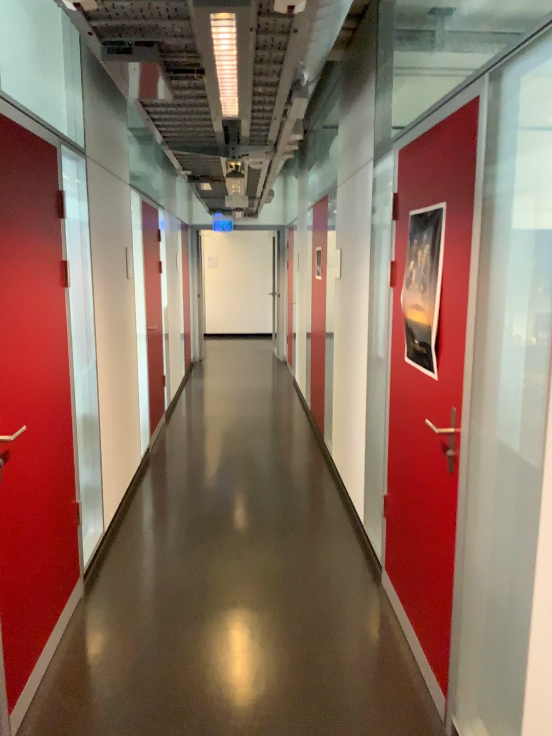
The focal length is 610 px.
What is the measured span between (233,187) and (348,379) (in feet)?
6.61

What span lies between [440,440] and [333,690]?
1061 mm

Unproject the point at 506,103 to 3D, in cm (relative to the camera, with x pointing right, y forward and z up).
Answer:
(64, 168, 71)

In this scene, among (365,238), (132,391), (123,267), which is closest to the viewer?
(365,238)

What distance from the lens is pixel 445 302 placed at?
2.05 metres

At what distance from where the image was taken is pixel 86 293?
3000 mm

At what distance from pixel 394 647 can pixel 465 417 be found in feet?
3.92

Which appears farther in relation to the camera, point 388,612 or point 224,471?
point 224,471

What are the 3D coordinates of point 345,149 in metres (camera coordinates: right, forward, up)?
(0.45, 3.91, 1.36)

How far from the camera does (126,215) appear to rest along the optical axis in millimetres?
4051

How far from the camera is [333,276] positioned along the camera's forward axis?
4.53m

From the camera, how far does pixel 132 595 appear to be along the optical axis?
9.64ft

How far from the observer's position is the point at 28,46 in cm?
265

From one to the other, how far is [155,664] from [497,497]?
159 cm

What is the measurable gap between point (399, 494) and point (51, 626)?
1.58 m

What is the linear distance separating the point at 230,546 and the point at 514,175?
252 cm

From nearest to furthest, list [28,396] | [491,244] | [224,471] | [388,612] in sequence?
[491,244]
[28,396]
[388,612]
[224,471]

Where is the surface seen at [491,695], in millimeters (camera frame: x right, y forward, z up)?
(639, 1783, -990)

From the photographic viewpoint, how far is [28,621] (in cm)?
223

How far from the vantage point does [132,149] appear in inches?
165

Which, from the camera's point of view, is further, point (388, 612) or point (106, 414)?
point (106, 414)

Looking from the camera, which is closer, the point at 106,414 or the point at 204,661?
the point at 204,661

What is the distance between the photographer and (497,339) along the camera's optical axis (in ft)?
6.07
